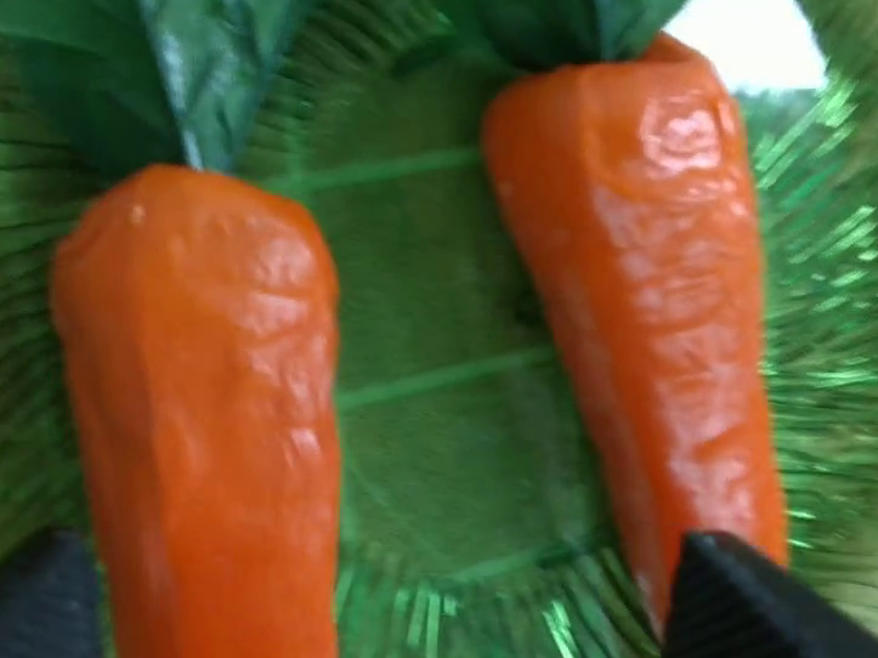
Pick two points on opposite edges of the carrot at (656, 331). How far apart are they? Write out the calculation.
Actual size ≈ 3.5 cm
Edges: (565, 365), (761, 294)
Size in pixels = sqrt((761 - 565)^2 + (365 - 294)^2) = 208 px
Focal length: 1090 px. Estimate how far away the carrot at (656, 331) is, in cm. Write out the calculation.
Depth = focal length * actual size / size in pixels = 1090 * 3.5 / 208 = 18.3 cm
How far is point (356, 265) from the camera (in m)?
0.191
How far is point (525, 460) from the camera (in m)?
0.212
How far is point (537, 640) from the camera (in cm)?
21.7
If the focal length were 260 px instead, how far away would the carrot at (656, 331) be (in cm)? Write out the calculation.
Depth = focal length * actual size / size in pixels = 260 * 3.5 / 208 = 4.4 cm
